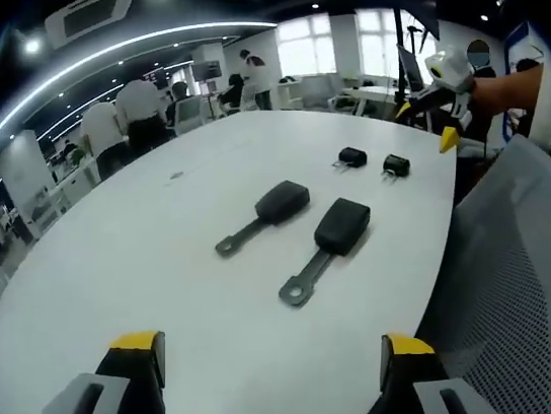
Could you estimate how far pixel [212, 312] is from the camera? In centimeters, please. Approximately 20.1cm
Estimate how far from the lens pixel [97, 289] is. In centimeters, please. Approximately 23.4cm
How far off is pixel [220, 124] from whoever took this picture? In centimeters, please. Approximately 86.6cm
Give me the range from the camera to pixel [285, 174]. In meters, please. Approximately 0.401m
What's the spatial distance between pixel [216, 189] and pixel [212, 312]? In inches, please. Approximately 9.9in
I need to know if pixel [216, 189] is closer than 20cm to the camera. No
